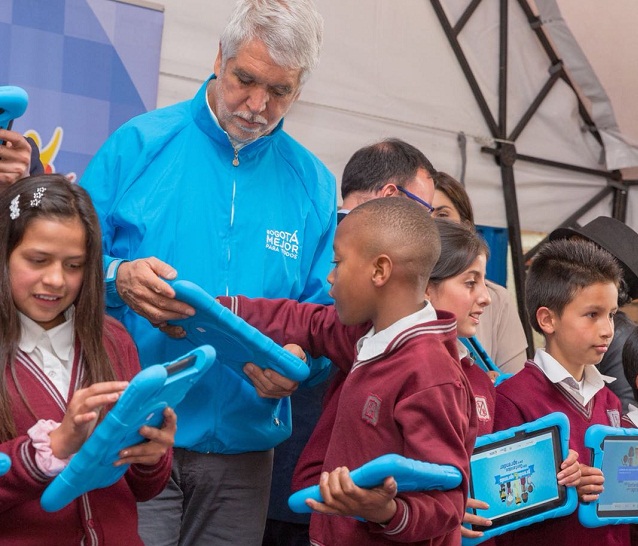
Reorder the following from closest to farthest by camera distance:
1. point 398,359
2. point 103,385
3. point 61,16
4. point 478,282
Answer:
point 103,385 → point 398,359 → point 478,282 → point 61,16

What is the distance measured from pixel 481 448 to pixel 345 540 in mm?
503

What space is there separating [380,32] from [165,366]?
160 inches

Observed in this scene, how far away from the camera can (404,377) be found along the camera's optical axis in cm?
187

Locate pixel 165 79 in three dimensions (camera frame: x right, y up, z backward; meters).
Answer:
(-0.70, 0.89, -4.32)

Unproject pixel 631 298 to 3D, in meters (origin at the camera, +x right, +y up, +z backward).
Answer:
(1.10, -0.09, -3.33)

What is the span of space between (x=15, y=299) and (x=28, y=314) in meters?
0.04

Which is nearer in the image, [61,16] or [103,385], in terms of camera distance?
[103,385]

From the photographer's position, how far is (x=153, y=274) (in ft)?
6.49

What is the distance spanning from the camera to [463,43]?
5734 millimetres

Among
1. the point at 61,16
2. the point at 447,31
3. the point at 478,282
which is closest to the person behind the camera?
the point at 478,282

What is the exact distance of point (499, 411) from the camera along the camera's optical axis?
2.60 meters

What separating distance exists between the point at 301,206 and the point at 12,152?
0.73 m

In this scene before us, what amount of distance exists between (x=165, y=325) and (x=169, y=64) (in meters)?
2.50

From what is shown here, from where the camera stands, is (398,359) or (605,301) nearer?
(398,359)

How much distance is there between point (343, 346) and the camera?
7.25ft

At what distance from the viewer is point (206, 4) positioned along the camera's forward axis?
4.45m

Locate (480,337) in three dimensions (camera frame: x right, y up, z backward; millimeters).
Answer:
(545, -218, -3188)

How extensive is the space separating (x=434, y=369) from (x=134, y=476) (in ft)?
2.07

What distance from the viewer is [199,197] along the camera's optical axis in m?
2.29

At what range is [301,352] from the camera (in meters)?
2.18

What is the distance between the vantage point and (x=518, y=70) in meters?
5.95
